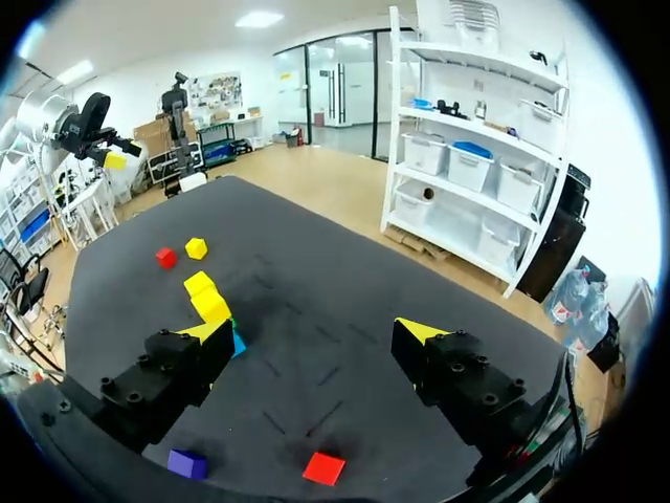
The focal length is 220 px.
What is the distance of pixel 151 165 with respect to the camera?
2.547 m

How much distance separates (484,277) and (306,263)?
152.2 centimetres

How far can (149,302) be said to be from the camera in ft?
0.986

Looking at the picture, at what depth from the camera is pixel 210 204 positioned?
23.08 inches

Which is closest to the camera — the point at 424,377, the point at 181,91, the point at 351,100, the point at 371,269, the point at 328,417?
the point at 424,377

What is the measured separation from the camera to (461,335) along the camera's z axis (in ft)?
0.236

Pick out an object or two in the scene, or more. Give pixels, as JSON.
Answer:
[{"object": "purple cube", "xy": [188, 463]}]

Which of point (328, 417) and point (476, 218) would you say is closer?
point (328, 417)

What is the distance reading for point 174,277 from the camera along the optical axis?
0.355 metres

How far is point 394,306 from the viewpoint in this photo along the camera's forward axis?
307mm

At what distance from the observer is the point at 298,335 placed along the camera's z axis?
274 millimetres

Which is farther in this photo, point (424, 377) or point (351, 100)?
point (351, 100)

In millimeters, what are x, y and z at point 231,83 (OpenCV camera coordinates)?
(-1617, -2935, 3019)

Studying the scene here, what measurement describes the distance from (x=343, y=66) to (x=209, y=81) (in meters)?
2.317

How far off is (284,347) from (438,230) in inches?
59.65

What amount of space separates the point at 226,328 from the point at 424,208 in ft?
5.038

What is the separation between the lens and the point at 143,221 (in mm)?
530

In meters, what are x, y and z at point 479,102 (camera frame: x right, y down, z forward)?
(0.935, -0.831, 0.837)
